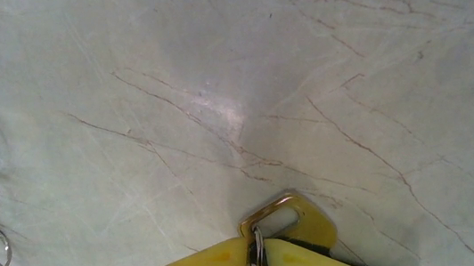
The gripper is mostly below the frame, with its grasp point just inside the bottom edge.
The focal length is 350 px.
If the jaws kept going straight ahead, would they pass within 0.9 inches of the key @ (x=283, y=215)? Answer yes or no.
yes
